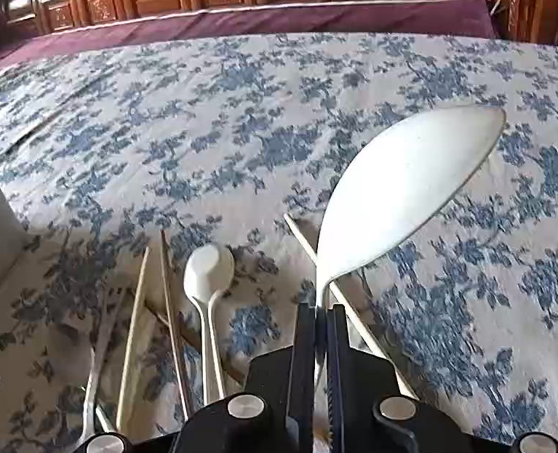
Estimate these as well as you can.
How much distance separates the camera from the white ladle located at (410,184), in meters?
0.102 meters
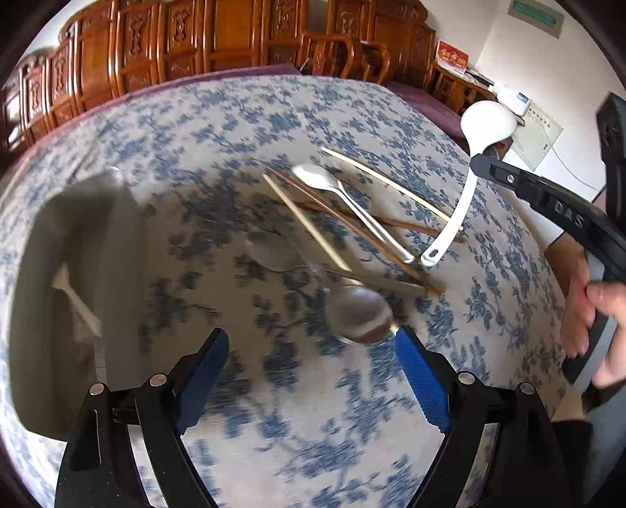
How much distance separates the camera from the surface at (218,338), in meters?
0.102 meters
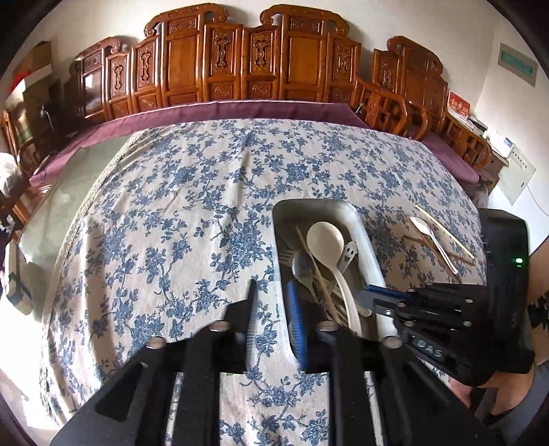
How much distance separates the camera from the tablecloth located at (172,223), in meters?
0.317 meters
